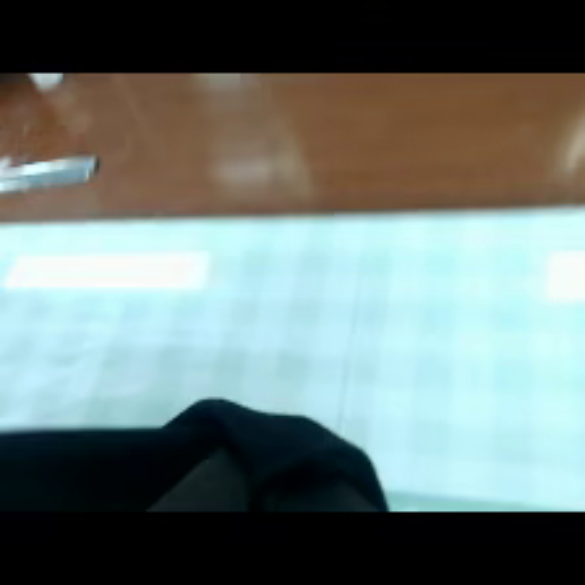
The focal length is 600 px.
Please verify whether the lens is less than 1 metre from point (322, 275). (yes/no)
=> yes
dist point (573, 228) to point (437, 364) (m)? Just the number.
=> 0.228
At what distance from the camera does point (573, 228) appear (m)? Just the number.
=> 0.681
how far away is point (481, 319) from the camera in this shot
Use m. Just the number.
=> 0.654
